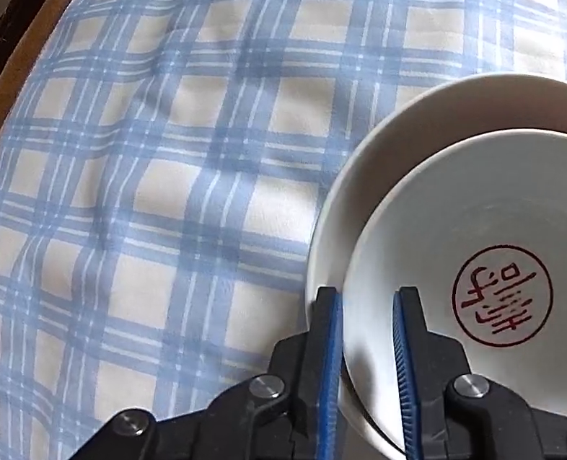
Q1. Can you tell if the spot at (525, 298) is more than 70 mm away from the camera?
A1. Yes

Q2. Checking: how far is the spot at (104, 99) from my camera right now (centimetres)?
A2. 24.4 cm

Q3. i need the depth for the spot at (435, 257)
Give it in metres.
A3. 0.138 m

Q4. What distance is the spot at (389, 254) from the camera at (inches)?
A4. 5.0 in

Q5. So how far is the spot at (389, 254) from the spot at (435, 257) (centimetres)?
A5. 2.1 cm

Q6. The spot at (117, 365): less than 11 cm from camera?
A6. No

